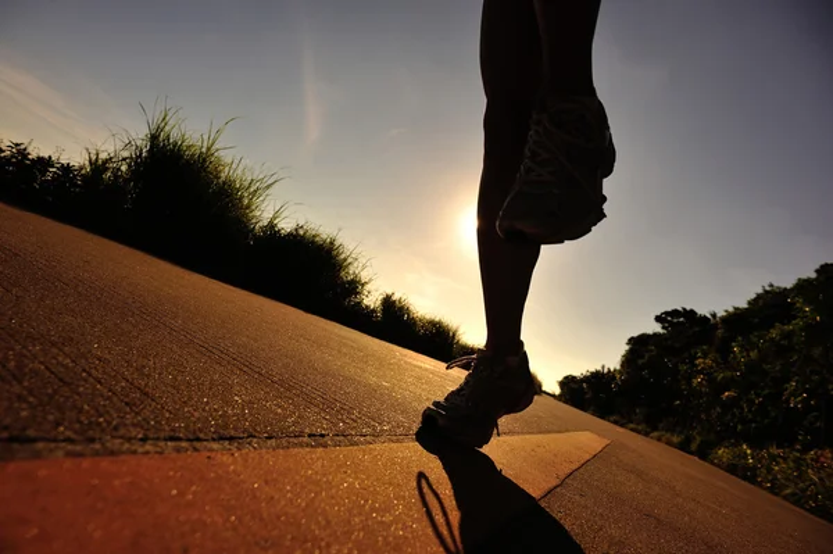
the shoe sole at <465, 435> how wide
around 3.4 in
